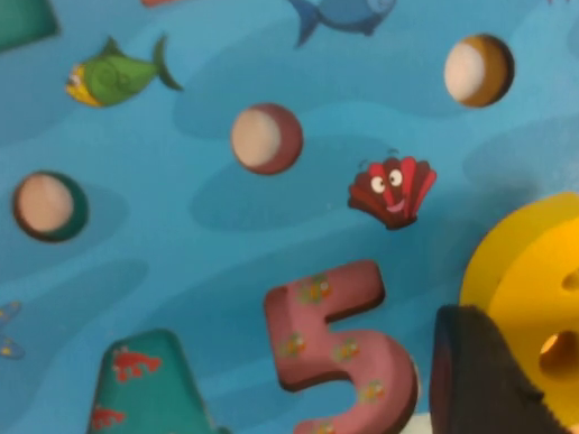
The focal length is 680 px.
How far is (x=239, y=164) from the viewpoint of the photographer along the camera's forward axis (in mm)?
120

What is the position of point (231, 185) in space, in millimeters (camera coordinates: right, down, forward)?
(-10, -6, 121)

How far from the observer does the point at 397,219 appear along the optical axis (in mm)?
124

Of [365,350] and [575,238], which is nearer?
[575,238]

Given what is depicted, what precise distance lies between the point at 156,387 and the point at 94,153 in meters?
0.047

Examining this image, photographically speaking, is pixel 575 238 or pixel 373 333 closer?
pixel 575 238

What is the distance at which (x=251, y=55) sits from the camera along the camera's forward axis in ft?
0.383

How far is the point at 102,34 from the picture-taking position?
0.115 meters

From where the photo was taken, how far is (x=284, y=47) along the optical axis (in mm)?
117

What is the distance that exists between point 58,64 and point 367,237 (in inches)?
2.39

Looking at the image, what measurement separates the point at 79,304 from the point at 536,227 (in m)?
0.080

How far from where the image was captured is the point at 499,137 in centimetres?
12.2

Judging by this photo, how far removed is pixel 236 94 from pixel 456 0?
4.1cm

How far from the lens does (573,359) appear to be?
0.387 ft

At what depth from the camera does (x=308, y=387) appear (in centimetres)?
13.2

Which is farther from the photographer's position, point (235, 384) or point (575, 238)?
point (235, 384)

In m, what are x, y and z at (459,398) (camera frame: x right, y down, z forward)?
(0.020, 0.022, 0.081)

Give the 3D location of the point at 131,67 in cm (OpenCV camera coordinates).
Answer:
(-2.6, -2.5, 11.6)

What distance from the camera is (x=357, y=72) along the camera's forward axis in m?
0.118

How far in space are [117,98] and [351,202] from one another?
0.044 metres
